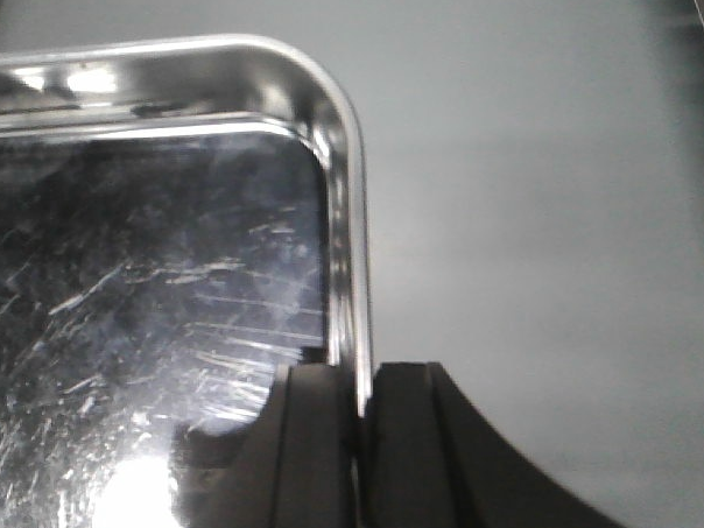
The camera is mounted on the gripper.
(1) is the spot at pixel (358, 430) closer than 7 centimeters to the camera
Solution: no
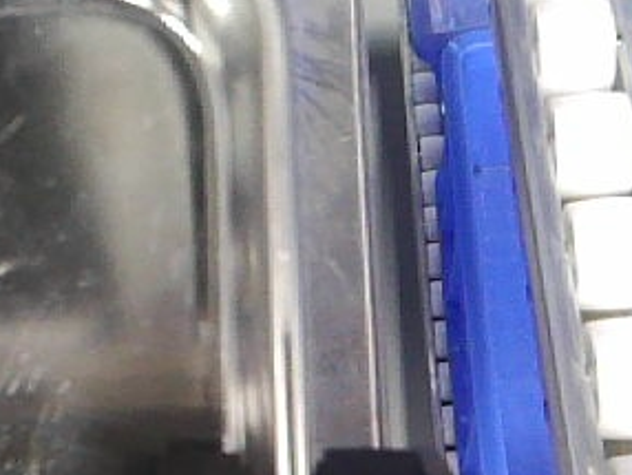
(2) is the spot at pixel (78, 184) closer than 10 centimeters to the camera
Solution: no
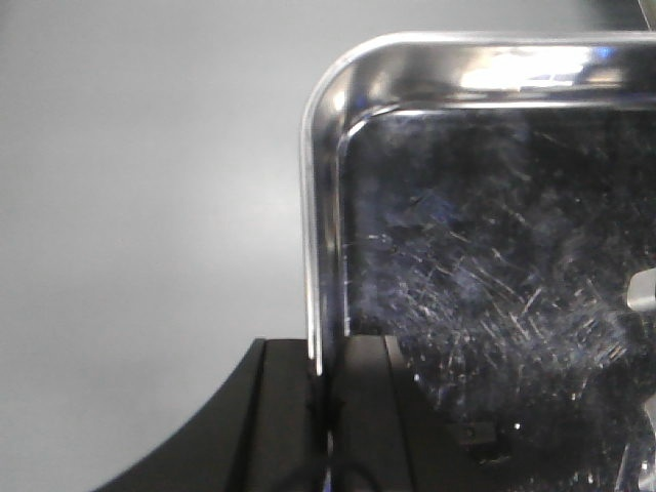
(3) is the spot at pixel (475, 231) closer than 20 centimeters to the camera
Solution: yes
